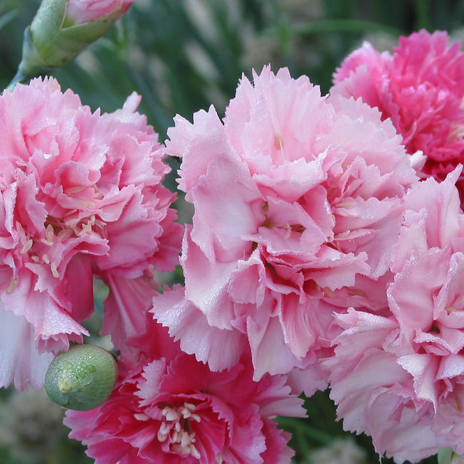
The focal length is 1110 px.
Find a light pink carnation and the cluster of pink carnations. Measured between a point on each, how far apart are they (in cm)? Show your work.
Light pink carnation: at (282, 223), depth ≈ 19.8 cm
Cluster of pink carnations: at (264, 272), depth ≈ 19.2 cm
Difference across the image ≈ 1.0 cm
Depth difference = 19.8 - 19.2 = 0.6 cm
Total distance = √(difference across the image² + depth difference²) = √(1.0² + 0.6²) = 1.2 cm
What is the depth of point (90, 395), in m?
0.199
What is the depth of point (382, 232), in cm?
19.7
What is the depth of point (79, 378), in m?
0.197
